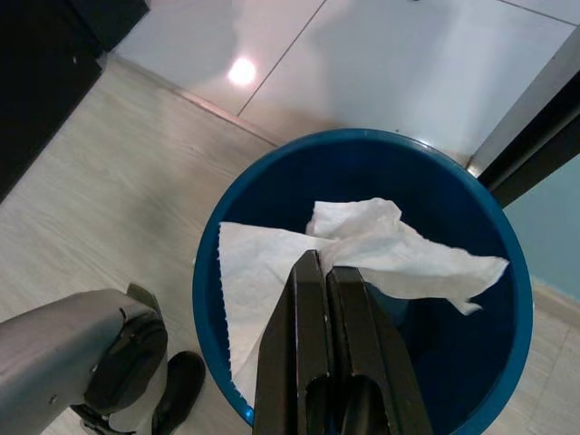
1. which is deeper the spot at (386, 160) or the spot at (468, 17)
the spot at (468, 17)
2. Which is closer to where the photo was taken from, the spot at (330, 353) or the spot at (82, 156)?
the spot at (330, 353)
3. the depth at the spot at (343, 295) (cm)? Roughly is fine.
about 8 cm
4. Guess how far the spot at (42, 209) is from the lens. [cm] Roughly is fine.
about 71 cm
